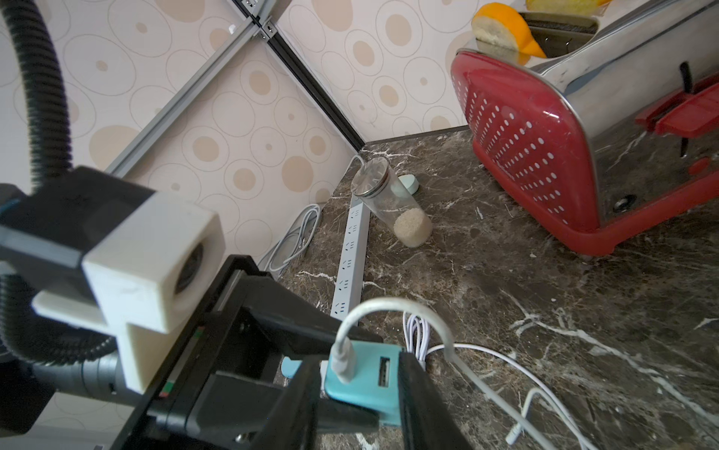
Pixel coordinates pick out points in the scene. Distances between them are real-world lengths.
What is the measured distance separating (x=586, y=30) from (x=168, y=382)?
360 mm

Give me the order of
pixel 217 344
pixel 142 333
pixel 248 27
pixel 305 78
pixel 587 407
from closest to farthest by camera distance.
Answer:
pixel 142 333
pixel 217 344
pixel 587 407
pixel 248 27
pixel 305 78

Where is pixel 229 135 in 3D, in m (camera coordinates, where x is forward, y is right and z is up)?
(0.662, -0.339, 0.215)

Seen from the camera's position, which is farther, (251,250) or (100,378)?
(251,250)

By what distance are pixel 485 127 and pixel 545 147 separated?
0.12 meters

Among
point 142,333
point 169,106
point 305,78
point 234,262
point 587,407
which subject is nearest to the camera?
point 142,333

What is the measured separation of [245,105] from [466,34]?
54.8 cm

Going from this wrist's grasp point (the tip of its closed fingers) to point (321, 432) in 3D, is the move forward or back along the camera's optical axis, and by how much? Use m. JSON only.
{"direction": "forward", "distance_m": 0.029}

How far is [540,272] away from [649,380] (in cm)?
11.9

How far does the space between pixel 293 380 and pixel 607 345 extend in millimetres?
311

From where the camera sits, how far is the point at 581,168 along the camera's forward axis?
21.4 cm

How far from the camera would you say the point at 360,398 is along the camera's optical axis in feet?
0.38

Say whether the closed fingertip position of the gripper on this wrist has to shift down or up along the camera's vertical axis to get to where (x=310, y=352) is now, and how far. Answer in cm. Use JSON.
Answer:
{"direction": "down", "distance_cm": 2.4}

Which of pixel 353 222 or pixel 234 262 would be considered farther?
pixel 353 222

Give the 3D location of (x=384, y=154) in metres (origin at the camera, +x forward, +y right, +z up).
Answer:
(0.704, 0.072, 0.179)

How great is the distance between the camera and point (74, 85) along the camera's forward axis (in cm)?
49.1

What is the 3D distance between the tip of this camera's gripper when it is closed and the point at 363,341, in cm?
4.2

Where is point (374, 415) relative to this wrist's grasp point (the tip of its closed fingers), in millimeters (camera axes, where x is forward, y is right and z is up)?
(22, 7, -33)

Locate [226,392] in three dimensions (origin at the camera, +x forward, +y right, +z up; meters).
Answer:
(0.110, -0.058, -0.069)

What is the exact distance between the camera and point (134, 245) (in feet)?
0.23

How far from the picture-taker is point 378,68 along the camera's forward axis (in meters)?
0.61

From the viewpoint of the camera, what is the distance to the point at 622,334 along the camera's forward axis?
236 mm

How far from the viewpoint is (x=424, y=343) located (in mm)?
329

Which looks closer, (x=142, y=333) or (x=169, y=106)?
(x=142, y=333)

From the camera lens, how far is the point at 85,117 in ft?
1.66

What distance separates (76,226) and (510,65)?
31.0cm

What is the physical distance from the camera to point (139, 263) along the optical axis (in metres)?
0.07
